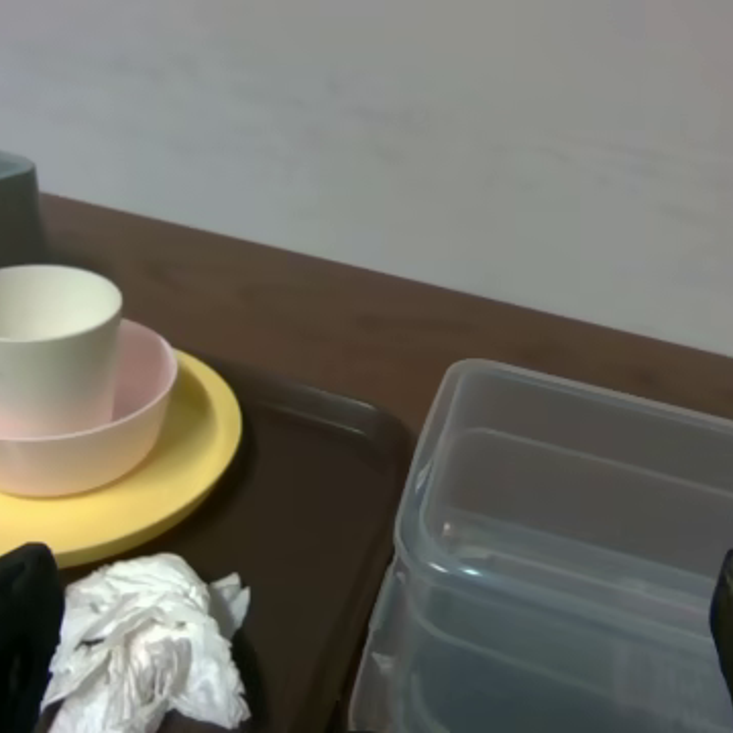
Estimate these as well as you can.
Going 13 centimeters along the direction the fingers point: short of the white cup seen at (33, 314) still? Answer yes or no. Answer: yes
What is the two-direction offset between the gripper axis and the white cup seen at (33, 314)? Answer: left by 17 centimeters and down by 4 centimeters
